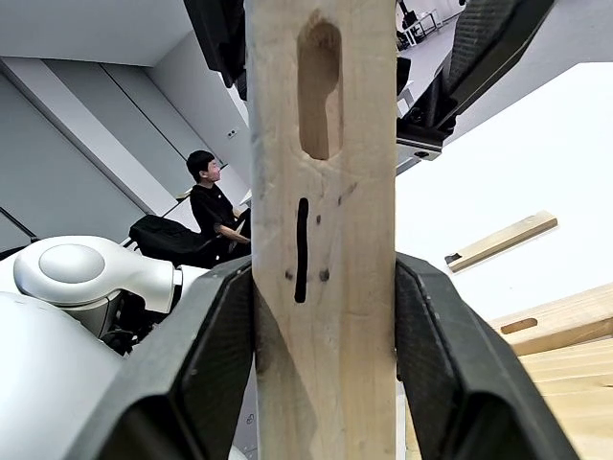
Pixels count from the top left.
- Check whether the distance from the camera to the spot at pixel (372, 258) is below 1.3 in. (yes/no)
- no
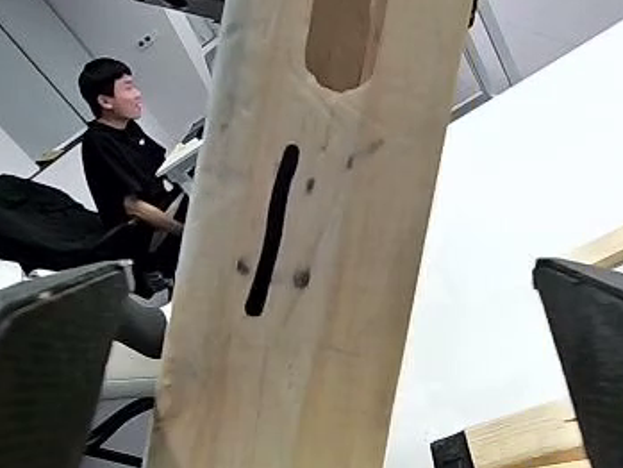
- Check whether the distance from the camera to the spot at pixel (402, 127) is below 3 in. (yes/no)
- no
